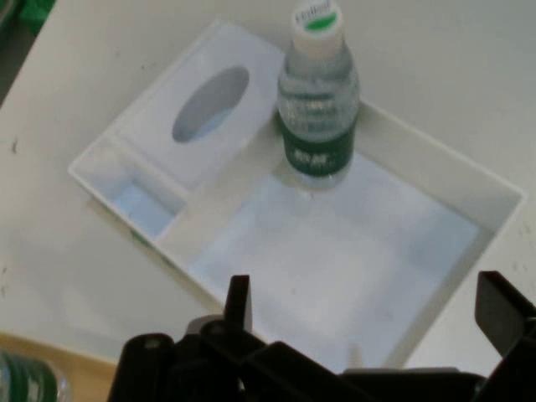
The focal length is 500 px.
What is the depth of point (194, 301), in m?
0.442
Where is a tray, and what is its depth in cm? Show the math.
Pixel: (356, 264)
Opposite edges: (134, 103), (447, 299)
Size in pixels = √((447 - 134)² + (299 - 103)²) = 369 px
True size ≈ 31.2 cm
Depth = focal length · true size / size in pixels = 500 · 31.2 / 369 = 42.3 cm
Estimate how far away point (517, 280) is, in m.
0.417
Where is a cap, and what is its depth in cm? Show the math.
Pixel: (316, 18)
Opposite edges: (292, 29), (342, 29)
Size in pixels = 342 - 292 = 50 px
True size ≈ 3.0 cm
Depth = focal length · true size / size in pixels = 500 · 3.0 / 50 = 30.0 cm
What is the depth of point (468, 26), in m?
0.526
